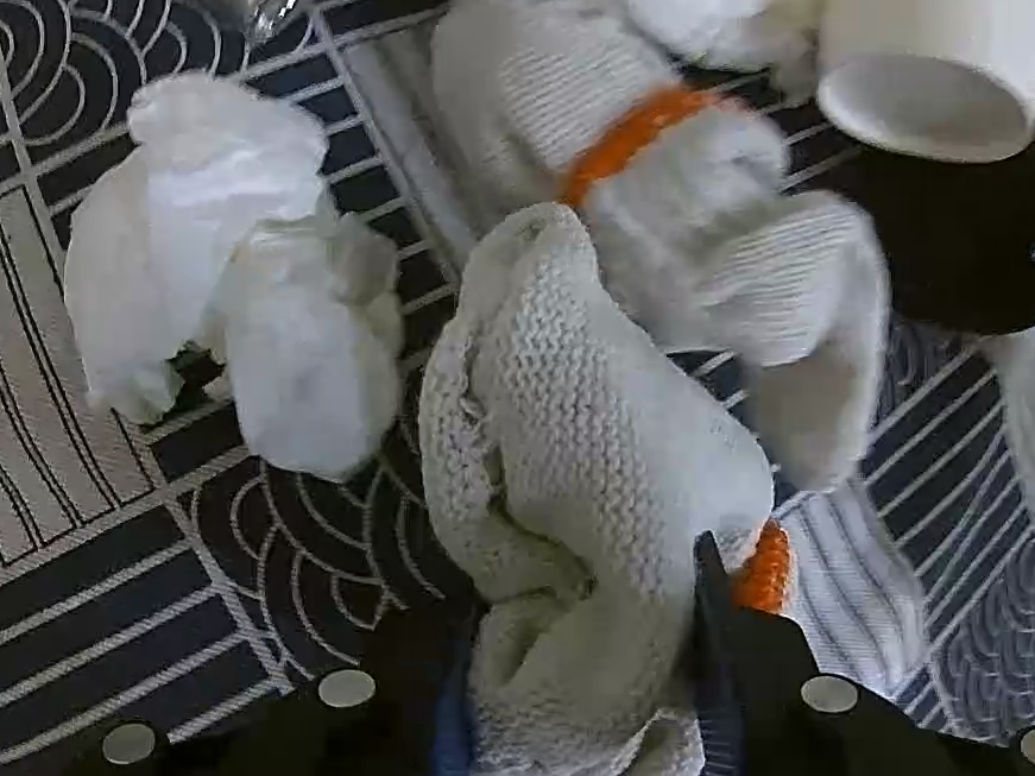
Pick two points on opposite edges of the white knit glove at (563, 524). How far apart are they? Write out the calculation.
True size ≈ 5.6 cm
Endpoints: (443, 544), (772, 492)
Size in the image = √((772 − 443)² + (544 − 492)²) = 333 px
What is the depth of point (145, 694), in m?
0.112
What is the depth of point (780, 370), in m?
0.145
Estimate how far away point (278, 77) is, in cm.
14.1
